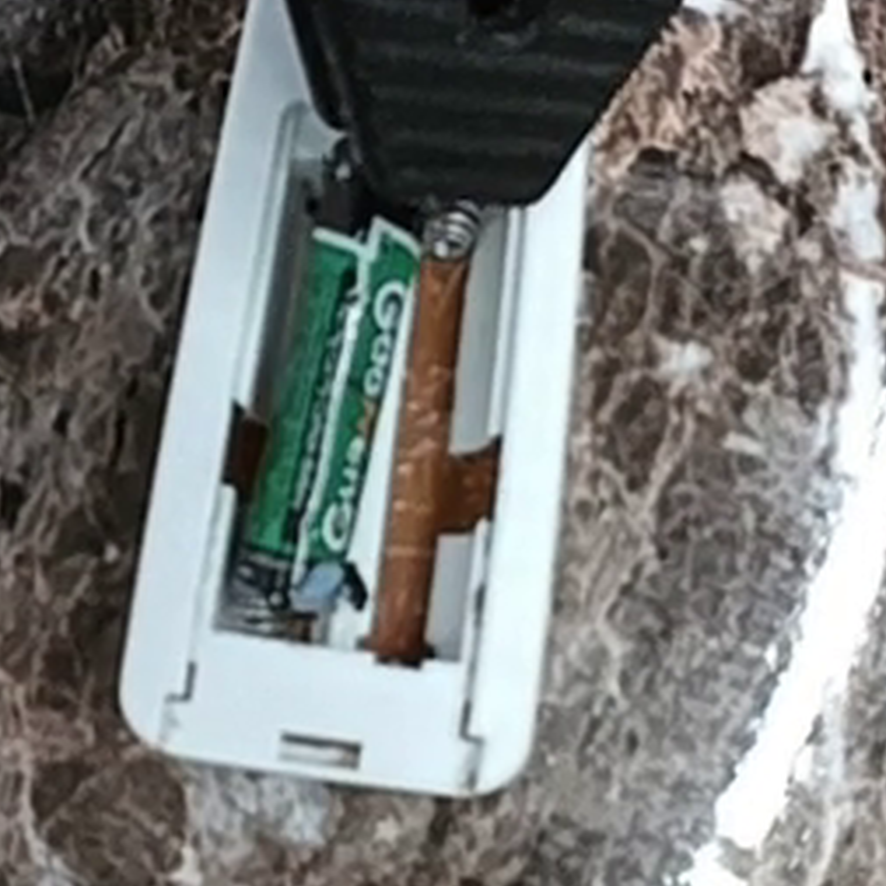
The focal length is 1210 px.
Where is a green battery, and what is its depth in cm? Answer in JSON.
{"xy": [292, 562], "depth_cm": 10.3}
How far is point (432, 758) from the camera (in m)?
0.10
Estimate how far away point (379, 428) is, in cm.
10.7
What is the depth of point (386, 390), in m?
0.11
